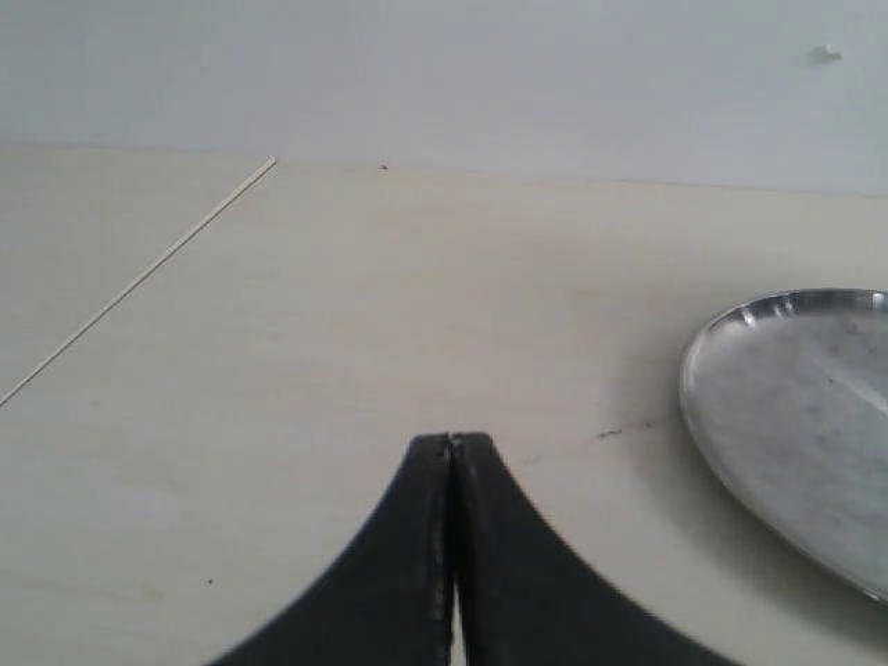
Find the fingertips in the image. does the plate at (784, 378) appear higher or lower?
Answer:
Higher.
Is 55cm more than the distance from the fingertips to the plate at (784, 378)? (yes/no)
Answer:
Yes.
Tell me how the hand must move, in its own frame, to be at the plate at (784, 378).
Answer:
Right: 20.1cm; down: 11.3cm; forward: 26.5cm.
